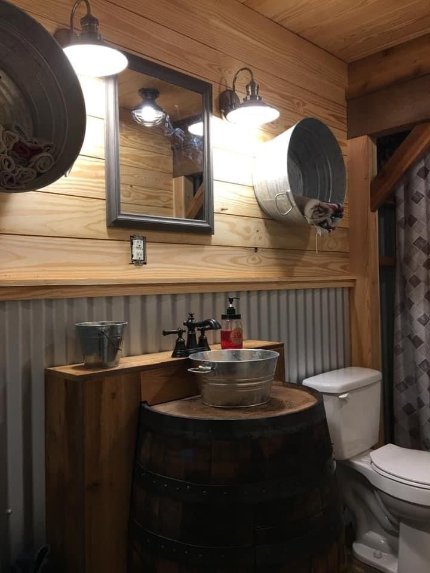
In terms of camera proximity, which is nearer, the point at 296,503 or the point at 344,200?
the point at 296,503

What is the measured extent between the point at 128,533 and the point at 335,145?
187cm

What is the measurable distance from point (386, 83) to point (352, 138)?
1.03 feet

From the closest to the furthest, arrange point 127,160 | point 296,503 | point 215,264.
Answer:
point 296,503
point 127,160
point 215,264

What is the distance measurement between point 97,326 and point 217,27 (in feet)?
4.62

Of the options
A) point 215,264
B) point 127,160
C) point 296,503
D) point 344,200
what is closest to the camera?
point 296,503

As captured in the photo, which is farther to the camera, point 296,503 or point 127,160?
point 127,160

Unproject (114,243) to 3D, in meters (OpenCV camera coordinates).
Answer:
(-0.34, -0.15, 1.74)

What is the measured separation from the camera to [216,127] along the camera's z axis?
2.10m

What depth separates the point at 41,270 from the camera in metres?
1.54

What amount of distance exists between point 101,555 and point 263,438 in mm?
561

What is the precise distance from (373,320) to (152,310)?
4.66 ft

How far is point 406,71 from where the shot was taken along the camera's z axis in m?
2.51

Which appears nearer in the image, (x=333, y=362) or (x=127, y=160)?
(x=127, y=160)

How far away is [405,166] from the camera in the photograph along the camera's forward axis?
103 inches

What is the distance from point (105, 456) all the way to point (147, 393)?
210 mm

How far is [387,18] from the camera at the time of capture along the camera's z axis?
2.32 meters

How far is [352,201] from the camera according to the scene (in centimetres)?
277

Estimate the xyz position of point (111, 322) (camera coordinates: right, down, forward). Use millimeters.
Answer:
(-332, 115, 1639)

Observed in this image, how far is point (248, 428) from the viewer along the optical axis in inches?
49.8

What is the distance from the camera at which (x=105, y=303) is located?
1658 mm

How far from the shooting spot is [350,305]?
2758 mm

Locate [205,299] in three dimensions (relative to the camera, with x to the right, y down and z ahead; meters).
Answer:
(-0.04, 0.05, 1.99)
